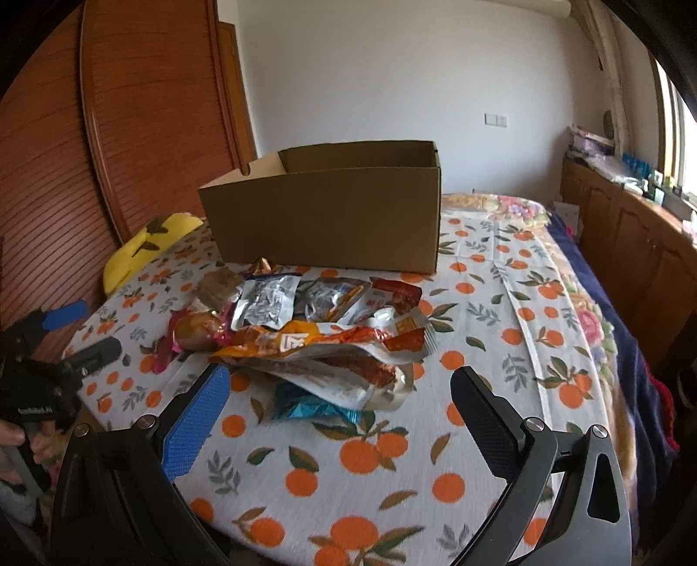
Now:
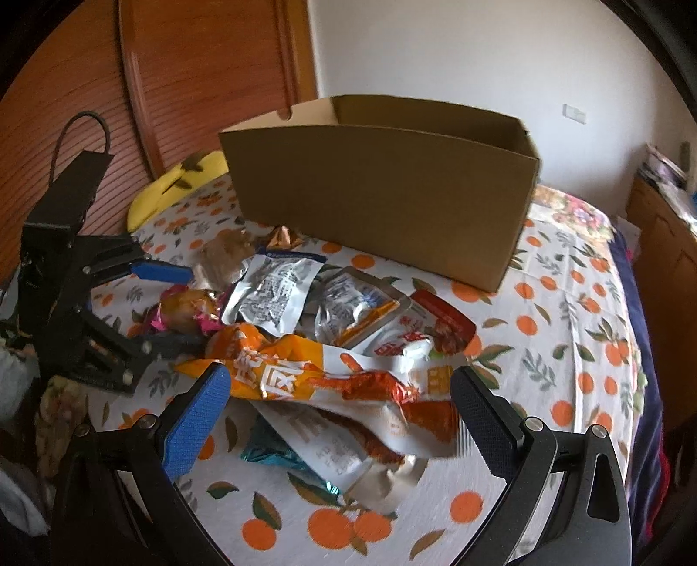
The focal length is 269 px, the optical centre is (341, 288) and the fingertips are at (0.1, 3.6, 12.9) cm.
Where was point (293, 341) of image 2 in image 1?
[294, 324]
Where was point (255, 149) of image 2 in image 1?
[227, 200]
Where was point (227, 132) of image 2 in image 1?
[204, 188]
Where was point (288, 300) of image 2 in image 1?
[281, 304]
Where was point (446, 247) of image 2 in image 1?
[390, 250]
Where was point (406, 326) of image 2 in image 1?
[372, 305]
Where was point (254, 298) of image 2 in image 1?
[255, 308]
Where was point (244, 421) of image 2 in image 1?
[266, 397]
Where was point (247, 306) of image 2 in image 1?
[250, 314]
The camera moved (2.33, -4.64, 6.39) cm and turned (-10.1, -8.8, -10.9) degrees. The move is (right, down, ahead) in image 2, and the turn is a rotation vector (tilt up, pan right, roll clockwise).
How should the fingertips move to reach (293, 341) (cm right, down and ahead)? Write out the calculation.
In image 1: (294, 324)
Lens distortion: small
Corrected for the turn = (294, 324) rotated by (10.1, 8.8, 10.9) degrees = (334, 271)
Disparity in y = 271 − 341 = -70 px
Pixels from centre = 271 − 288 = -17 px
Depth = (focal length × move down − pixels from centre × move ahead) / disparity = (269 × (-4.64) − (-17) × 6.39) / (-70) = (-1248.16 − (-108.63)) / (-70) = -1139.53 / (-70) = 16.3 cm
Right of the camera = (x − centre x) × depth / focal length = (293 − 341) × 16.3 / 269 = -2.9 cm
Down from the camera = (y − centre y) × depth / focal length = (341 − 288) × 16.3 / 269 = 3.2 cm
Offset = (right, down, depth) − fingertips = (-2.9, 3.2, 16.3) − (0.1, 3.6, 12.9) = (-3.0, -0.4, 3.4) cm
Between the fingers? no
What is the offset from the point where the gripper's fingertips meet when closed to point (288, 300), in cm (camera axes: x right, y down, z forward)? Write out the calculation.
In image 1: (281, 304)
Lens distortion: small
Corrected for the turn = (281, 304) rotated by (10.1, 8.8, 10.9) degrees = (325, 249)
Disparity in y = 249 − 300 = -51 px
Pixels from centre = 249 − 288 = -39 px
Depth = (focal length × move down − pixels from centre × move ahead) / disparity = (269 × (-4.64) − (-39) × 6.39) / (-51) = (-1248.16 − (-249.21)) / (-51) = -998.95 / (-51) = 19.6 cm
Right of the camera = (x − centre x) × depth / focal length = (288 − 341) × 19.6 / 269 = -3.9 cm
Down from the camera = (y − centre y) × depth / focal length = (300 − 288) × 19.6 / 269 = 0.9 cm
Offset = (right, down, depth) − fingertips = (-3.9, 0.9, 19.6) − (0.1, 3.6, 12.9) = (-4.0, -2.7, 6.7) cm
Between the fingers? no
